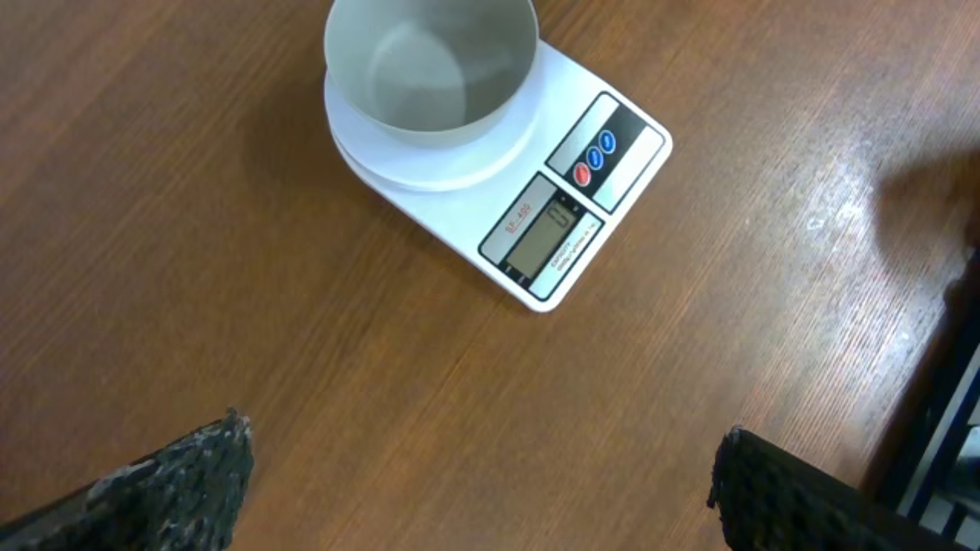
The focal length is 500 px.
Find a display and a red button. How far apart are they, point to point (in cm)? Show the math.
Display: at (532, 251), depth ≈ 31.9 cm
Red button: at (584, 175), depth ≈ 32.8 cm
Gap across the image ≈ 6.2 cm
Depth gap = 32.8 - 31.9 = 0.9 cm
Total distance = sqrt(gap across the image^2 + depth gap^2) = sqrt(6.2^2 + 0.9^2) = 6.3 cm
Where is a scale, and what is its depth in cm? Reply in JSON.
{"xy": [522, 196], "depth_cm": 32.3}
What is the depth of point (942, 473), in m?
0.289
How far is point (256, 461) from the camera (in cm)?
31.6
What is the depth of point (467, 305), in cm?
33.2
